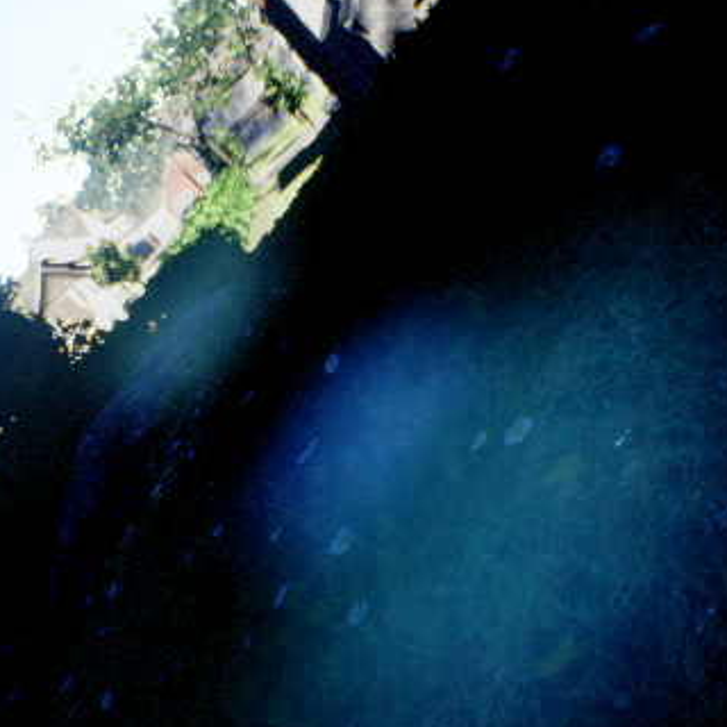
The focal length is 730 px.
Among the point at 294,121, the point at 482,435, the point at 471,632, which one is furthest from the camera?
the point at 294,121

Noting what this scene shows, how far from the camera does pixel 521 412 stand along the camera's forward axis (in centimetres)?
157

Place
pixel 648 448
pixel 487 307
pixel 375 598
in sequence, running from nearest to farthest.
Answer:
pixel 648 448 → pixel 375 598 → pixel 487 307

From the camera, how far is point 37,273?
34603 millimetres

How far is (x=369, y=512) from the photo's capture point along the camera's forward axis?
1.82 m

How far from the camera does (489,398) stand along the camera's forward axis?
1.69m

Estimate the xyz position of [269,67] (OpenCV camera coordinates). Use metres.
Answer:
(-7.17, -22.11, 54.10)

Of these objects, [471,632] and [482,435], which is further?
[482,435]

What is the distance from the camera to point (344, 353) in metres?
2.36

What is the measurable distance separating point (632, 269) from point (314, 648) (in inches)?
41.7

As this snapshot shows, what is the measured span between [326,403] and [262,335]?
1.28 m

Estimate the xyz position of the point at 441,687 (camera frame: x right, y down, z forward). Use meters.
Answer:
(0.13, 0.54, 1.23)

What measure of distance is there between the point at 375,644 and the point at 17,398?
10714mm

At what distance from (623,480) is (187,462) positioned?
3016 mm

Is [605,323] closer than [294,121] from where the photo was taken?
Yes

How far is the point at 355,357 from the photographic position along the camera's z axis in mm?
2154

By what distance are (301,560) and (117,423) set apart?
26.9ft

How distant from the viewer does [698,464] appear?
1150 millimetres

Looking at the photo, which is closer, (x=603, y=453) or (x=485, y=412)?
(x=603, y=453)

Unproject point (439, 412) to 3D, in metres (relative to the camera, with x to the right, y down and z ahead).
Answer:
(0.16, 0.11, 1.63)

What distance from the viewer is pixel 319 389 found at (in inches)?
92.5

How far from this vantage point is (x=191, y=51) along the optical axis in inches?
1862

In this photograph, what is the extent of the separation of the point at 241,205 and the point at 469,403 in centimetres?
3931
